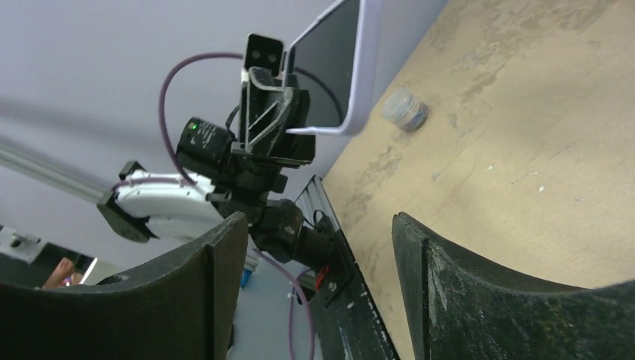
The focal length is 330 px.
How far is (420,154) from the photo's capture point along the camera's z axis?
507 millimetres

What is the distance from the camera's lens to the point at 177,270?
8.1cm

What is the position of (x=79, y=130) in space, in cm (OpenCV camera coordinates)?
(-53.2, -12.0, 70.1)

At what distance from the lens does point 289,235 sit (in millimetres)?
502

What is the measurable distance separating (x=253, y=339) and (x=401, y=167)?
0.467m

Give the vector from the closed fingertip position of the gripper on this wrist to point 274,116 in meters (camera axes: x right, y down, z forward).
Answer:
(-0.040, -0.074, 0.129)

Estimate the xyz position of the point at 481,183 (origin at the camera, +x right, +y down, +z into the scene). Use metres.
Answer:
(0.184, -0.002, 0.376)

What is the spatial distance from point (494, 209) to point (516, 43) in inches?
9.97

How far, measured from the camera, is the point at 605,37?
32.9cm

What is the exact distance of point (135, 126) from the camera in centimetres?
71.5

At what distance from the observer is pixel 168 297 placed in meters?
0.073

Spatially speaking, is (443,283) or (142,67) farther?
(142,67)

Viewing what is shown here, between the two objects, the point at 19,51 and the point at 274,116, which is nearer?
the point at 274,116

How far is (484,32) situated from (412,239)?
52.7cm

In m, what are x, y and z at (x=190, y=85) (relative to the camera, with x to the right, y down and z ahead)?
(-0.284, -0.212, 0.691)

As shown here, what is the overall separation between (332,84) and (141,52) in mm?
643

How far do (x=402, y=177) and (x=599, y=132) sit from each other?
0.262 m

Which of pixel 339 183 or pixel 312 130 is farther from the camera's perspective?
pixel 339 183

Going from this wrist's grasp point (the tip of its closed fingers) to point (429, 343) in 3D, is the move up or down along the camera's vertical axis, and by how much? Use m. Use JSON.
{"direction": "down", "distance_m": 0.034}

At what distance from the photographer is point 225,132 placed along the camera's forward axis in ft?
1.260

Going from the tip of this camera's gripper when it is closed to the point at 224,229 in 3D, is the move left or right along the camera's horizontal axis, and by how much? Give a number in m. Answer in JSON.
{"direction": "left", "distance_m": 0.034}

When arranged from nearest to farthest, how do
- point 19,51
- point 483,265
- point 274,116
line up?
point 483,265 → point 274,116 → point 19,51

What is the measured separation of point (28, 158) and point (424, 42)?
34.74 inches

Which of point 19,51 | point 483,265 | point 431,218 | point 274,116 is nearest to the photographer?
point 483,265

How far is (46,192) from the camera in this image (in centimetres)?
83.5

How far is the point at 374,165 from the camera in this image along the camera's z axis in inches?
24.20

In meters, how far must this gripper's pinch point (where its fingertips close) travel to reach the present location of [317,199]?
0.605
